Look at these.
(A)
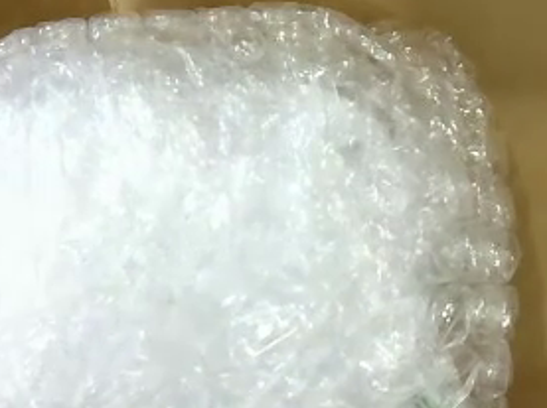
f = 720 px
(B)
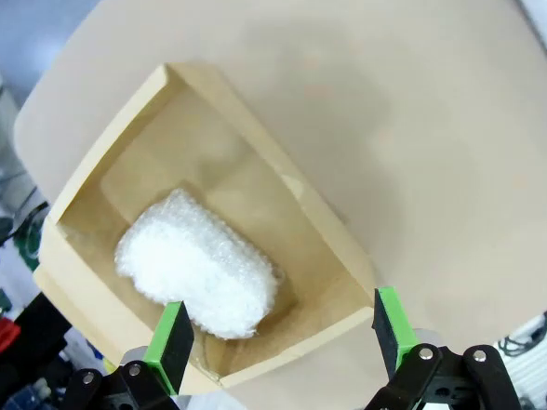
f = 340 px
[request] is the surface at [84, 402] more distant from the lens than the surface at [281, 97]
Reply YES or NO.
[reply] NO
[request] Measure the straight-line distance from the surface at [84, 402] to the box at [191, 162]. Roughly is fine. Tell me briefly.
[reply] Somewhere around 26 cm.
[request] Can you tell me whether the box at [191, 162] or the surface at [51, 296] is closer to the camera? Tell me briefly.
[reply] Looks like the box at [191, 162].
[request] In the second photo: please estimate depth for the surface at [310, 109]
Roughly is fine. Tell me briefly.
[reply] Looks like 29 cm.
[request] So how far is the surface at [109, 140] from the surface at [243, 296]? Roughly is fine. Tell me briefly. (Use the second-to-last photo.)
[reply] Best guess: 3 cm.
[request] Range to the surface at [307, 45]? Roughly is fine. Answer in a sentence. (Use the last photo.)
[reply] It's about 27 cm away.
